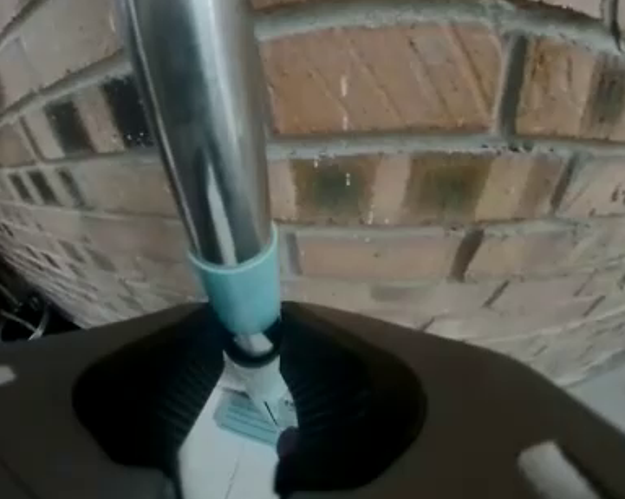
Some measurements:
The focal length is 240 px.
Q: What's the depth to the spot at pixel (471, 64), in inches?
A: Around 3.3 inches
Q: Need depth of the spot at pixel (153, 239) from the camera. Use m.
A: Around 0.201 metres
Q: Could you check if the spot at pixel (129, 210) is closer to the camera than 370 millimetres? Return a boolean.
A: True
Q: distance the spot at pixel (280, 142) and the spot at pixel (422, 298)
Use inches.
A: Around 7.3 inches
